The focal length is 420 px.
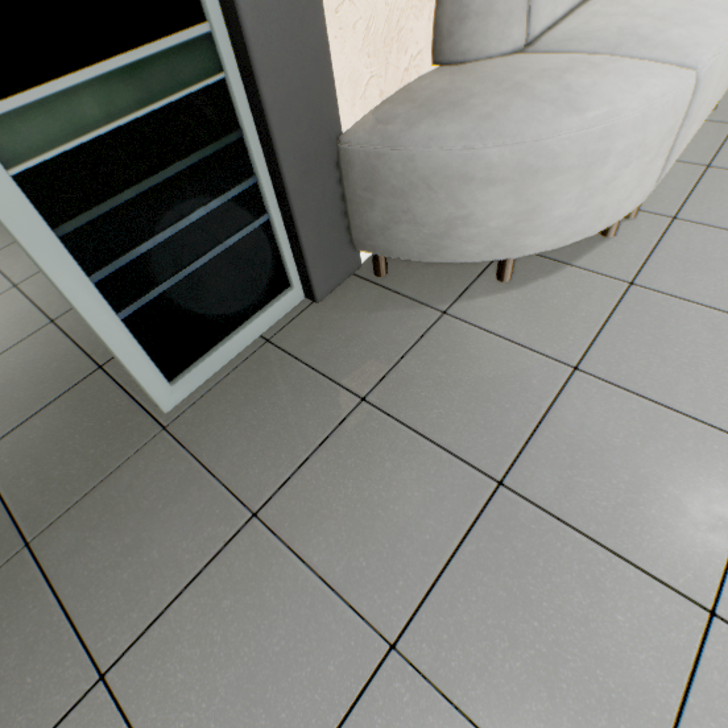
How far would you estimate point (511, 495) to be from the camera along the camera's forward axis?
46.4 inches

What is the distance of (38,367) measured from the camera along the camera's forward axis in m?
1.74

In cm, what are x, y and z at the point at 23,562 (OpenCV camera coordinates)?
(-100, 58, 120)

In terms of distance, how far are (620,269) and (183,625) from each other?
6.24 ft

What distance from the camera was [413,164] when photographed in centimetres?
135

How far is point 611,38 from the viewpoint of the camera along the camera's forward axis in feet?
5.18

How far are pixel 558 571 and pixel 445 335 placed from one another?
83 centimetres

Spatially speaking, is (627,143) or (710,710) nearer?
(710,710)

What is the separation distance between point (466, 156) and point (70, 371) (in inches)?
67.4

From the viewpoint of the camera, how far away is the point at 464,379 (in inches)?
56.9

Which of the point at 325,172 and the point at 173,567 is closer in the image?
the point at 173,567

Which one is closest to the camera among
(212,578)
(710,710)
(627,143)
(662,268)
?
(710,710)

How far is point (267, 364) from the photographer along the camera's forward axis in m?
1.59

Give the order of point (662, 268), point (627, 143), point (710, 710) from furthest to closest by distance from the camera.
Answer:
point (662, 268), point (627, 143), point (710, 710)

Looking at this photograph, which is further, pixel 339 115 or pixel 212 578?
pixel 339 115

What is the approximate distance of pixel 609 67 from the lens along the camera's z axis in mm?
1392

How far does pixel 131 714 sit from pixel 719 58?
2.62m

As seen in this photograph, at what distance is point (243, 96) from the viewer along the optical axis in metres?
1.22

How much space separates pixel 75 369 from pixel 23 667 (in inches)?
41.5

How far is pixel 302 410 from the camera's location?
1437mm

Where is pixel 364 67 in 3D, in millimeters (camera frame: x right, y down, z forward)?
(-1, -1030, 1467)

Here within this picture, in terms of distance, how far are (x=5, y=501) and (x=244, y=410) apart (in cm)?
82

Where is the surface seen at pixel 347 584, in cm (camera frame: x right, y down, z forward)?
(-4, 56, 107)
